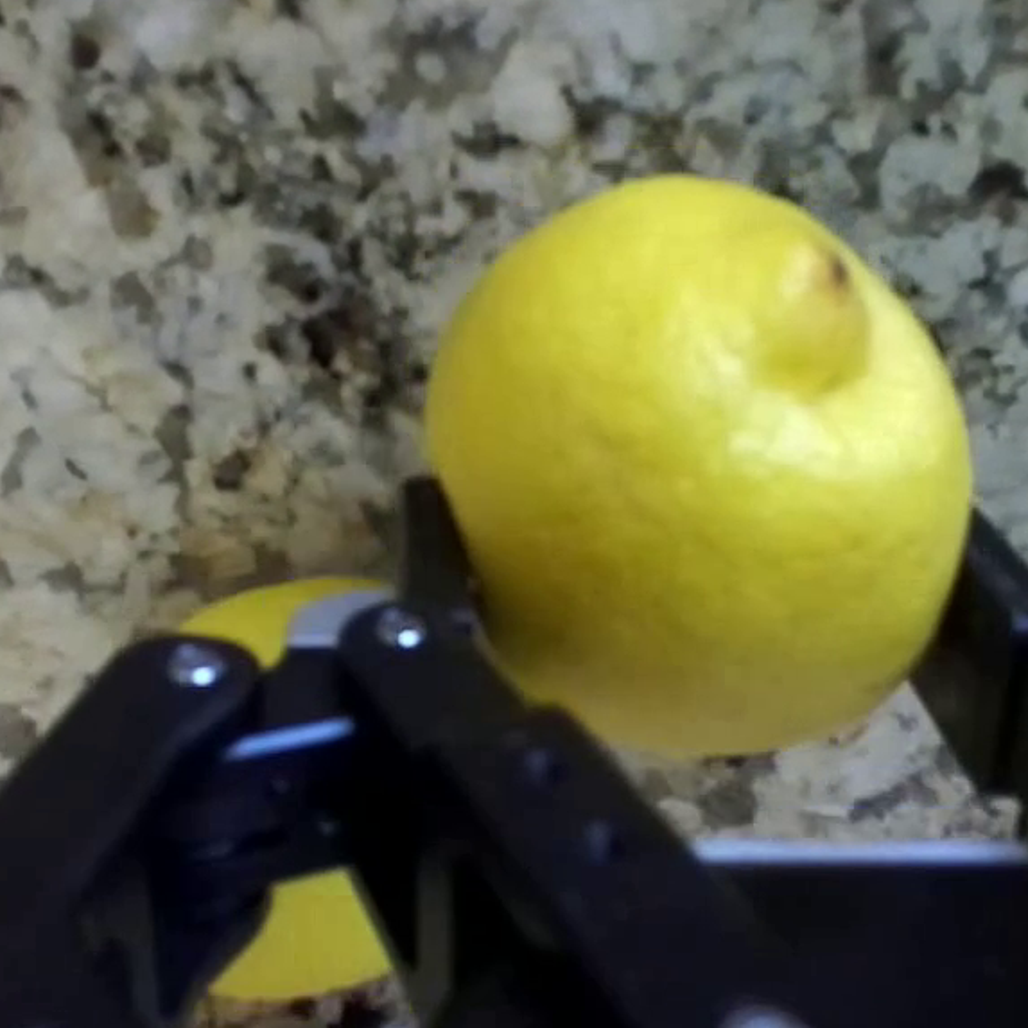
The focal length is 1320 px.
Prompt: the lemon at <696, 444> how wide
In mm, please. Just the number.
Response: 54

